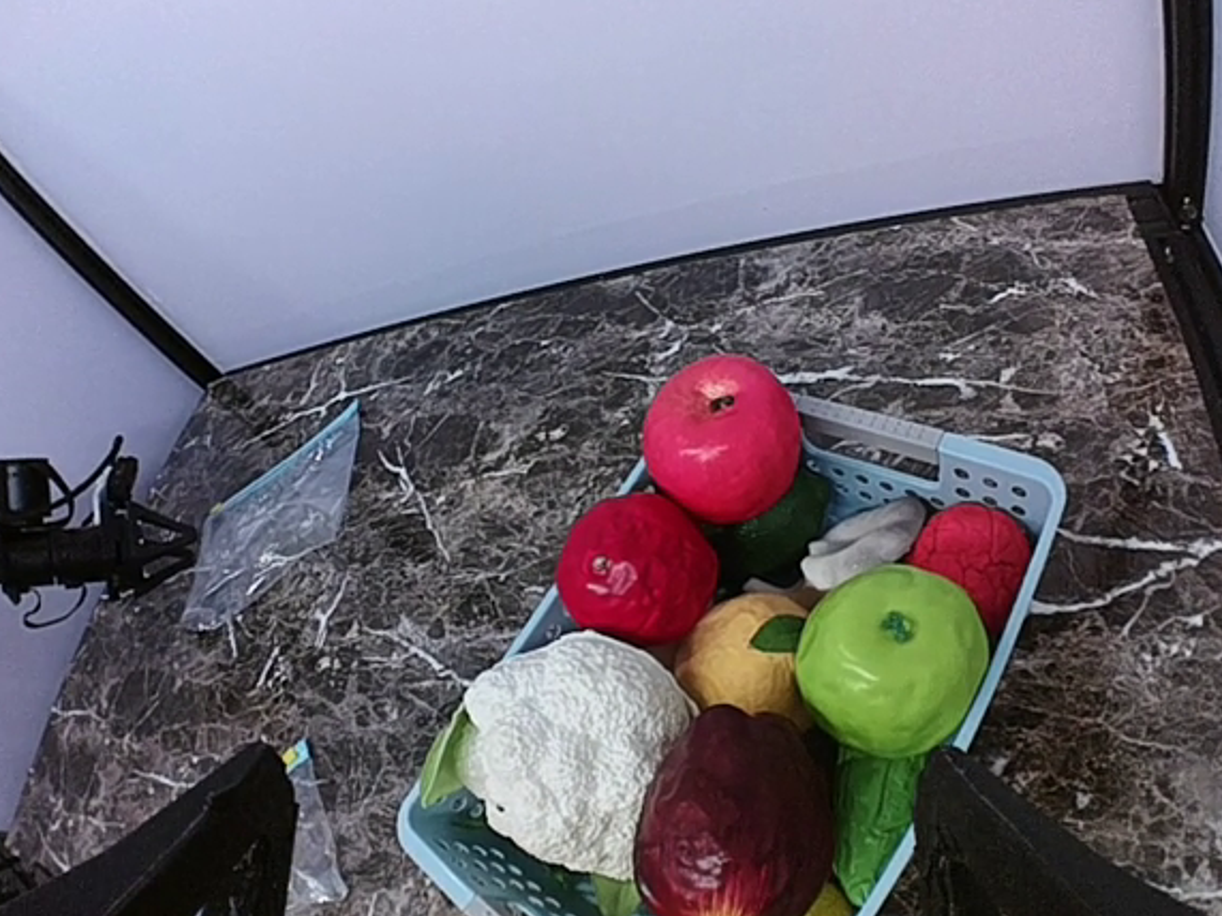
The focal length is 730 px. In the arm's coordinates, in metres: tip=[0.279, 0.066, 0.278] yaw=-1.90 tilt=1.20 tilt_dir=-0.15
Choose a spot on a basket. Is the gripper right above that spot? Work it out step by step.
Basket: at (491, 880)
Spot straight below the gripper: (824, 879)
Offset right in the image ≈ -0.162 m
Offset up in the image ≈ 0.013 m
Image right, in the arm's axes = (cos(yaw), sin(yaw)) = (cos(-1.90), sin(-1.90)) = (-0.323, -0.946)
Image up, in the arm's axes = (-sin(yaw), cos(yaw)) = (0.946, -0.323)
Move = offset right × image right + offset up × image up = -0.162 × (-0.323, -0.946) + 0.013 × (0.946, -0.323) = (0.065, 0.149) m
Goal = tip + move = (0.279, 0.066) + (0.065, 0.149) = (0.344, 0.215) m
Distance to move = √(0.065² + 0.149²) = 0.163 m
Lined up (within 0.02 m)? 0.163 ≥ 0.02, so no
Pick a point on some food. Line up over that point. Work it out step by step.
Food: at (720, 431)
Spot straight below the gripper: (824, 879)
Offset right in the image ≈ -0.013 m
Offset up in the image ≈ 0.186 m
Image right, in the arm's axes = (cos(yaw), sin(yaw)) = (cos(-1.90), sin(-1.90)) = (-0.323, -0.946)
Image up, in the arm's axes = (-sin(yaw), cos(yaw)) = (0.946, -0.323)
Move = offset right × image right + offset up × image up = -0.013 × (-0.323, -0.946) + 0.186 × (0.946, -0.323) = (0.180, -0.048) m
Goal = tip + move = (0.279, 0.066) + (0.180, -0.048) = (0.459, 0.018) m
Distance to move = √(0.180² + (-0.048)²) = 0.186 m
Already lined up (within 0.02 m)? 0.186 ≥ 0.02, so no
